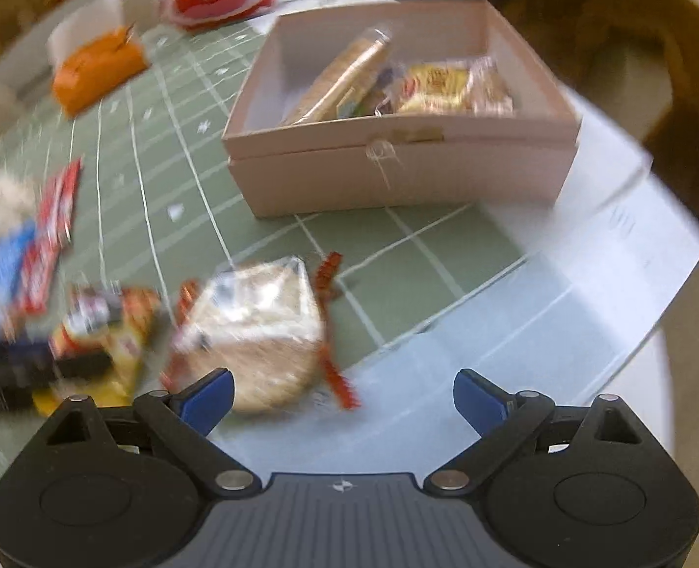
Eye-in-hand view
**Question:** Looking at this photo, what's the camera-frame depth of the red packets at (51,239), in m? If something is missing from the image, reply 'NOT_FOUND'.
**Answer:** 0.260 metres.

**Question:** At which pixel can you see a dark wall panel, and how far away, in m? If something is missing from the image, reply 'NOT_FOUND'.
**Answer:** NOT_FOUND

